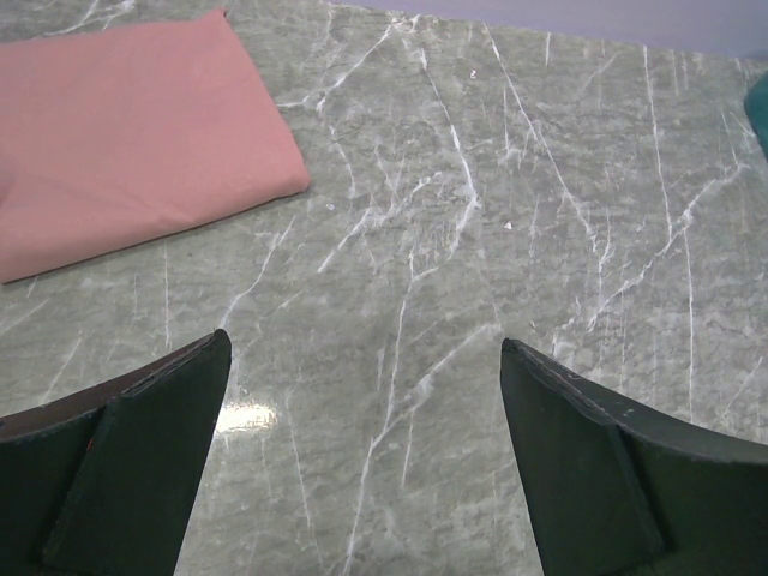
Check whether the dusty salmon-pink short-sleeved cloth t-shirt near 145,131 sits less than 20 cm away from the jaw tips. No
